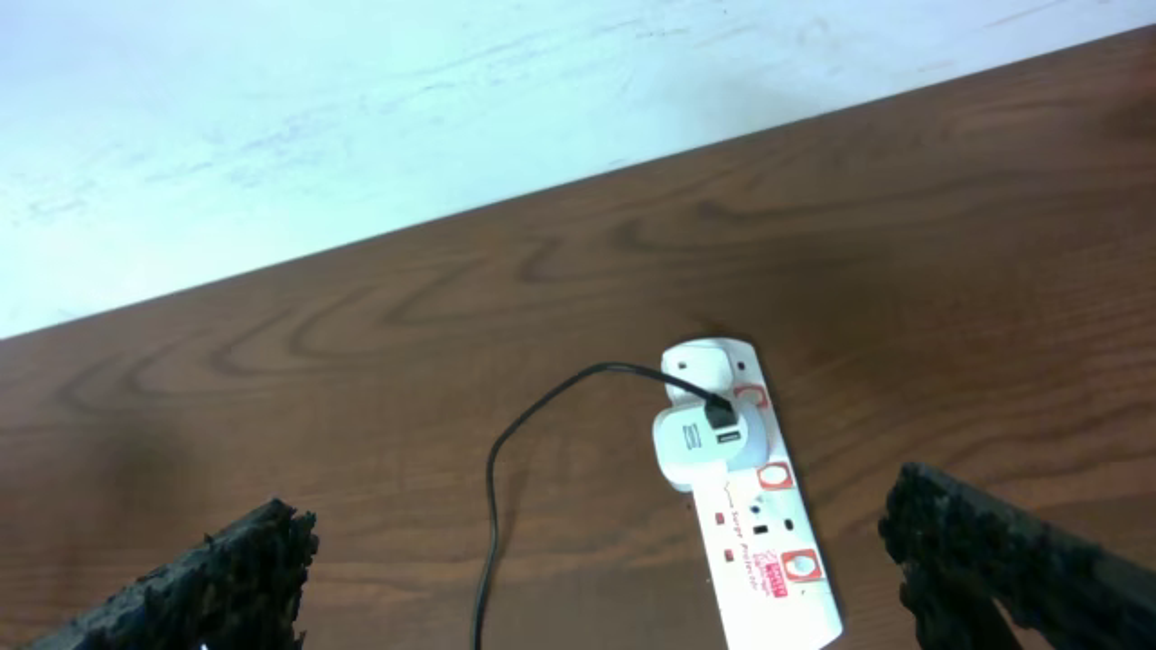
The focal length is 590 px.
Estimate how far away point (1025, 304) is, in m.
0.402
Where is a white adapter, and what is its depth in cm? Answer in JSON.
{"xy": [725, 463], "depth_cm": 34.9}
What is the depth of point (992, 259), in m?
0.423
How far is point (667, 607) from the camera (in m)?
0.373
